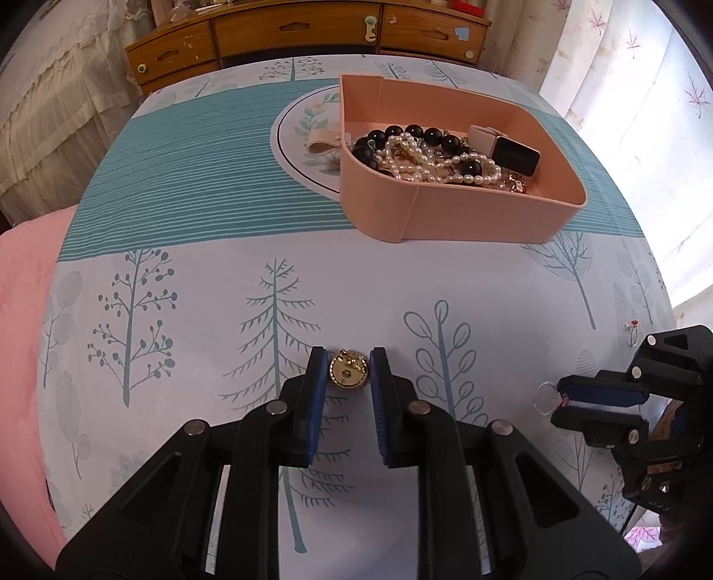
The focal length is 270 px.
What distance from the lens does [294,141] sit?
0.201 meters

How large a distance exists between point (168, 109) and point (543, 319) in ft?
1.466

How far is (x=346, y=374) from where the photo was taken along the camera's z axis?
12.3 cm

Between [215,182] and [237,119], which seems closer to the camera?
[215,182]

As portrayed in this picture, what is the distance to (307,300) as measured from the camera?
14.4 cm

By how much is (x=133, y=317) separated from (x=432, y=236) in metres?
0.196

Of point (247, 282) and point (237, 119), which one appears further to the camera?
point (237, 119)

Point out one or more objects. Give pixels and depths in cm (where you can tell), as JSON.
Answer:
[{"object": "pink cushion", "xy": [22, 335]}, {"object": "pink tray", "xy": [445, 218], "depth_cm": 14.2}, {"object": "beige strap", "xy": [324, 142], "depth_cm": 15.8}, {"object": "round gold brooch", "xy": [349, 370], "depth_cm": 12.3}, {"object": "red stone", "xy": [632, 332]}, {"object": "wooden dresser", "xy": [311, 31]}]

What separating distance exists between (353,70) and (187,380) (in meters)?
0.369

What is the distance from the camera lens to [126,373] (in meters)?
0.118

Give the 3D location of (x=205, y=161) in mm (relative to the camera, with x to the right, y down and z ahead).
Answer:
(-121, -99, 191)

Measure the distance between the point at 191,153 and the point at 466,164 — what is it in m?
0.227

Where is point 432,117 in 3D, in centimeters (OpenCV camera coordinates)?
(7.4, -14.5, 20.5)

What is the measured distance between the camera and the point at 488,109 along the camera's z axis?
190 millimetres

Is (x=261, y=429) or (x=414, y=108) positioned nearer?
(x=261, y=429)

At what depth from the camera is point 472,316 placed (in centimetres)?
14.2

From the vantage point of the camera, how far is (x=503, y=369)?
129 millimetres

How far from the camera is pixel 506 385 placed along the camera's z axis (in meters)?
0.125
